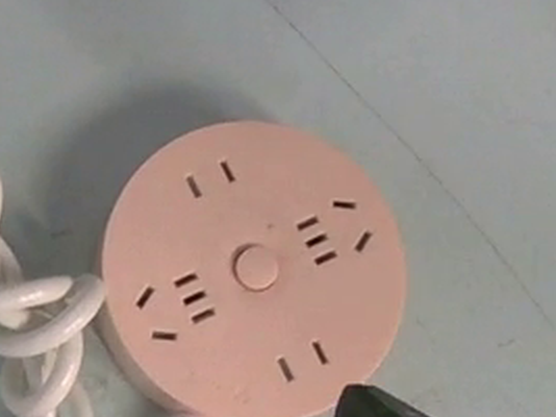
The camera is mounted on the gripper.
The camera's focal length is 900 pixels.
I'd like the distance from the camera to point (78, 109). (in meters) About 0.321 meters.
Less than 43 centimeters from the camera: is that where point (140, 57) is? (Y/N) Y.
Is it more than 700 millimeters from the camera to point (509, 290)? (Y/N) N.
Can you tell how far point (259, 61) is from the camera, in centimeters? About 34.6 centimeters.
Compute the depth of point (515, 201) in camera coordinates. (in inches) About 14.1 inches.
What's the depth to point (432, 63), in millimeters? About 365 millimeters.
